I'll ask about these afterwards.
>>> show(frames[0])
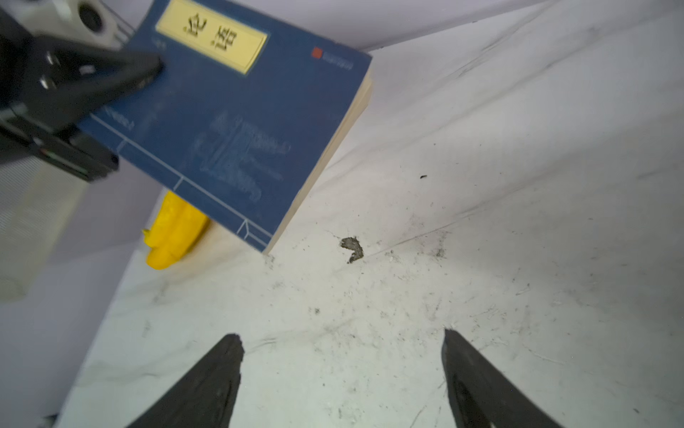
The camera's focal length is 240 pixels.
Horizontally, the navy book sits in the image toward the left.
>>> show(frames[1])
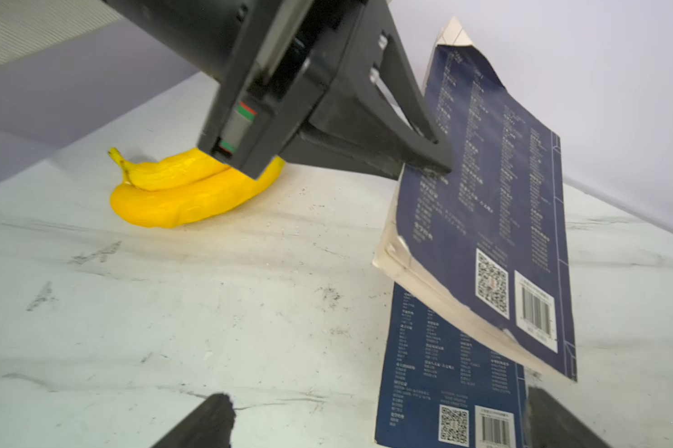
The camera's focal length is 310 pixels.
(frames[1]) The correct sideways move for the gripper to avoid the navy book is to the left.
